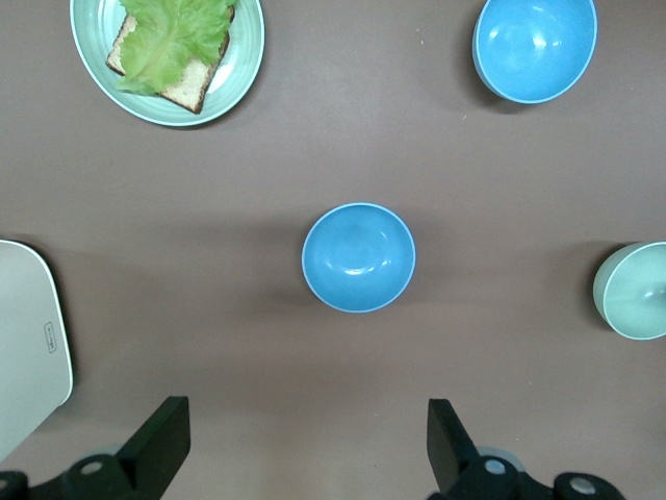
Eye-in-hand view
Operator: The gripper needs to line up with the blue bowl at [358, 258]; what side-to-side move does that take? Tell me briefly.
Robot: It's 38 millimeters to the right.
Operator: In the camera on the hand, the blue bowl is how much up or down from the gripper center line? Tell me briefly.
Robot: You need 25 millimeters up.
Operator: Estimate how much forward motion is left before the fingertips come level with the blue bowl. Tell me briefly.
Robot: I'd say 361 millimeters.
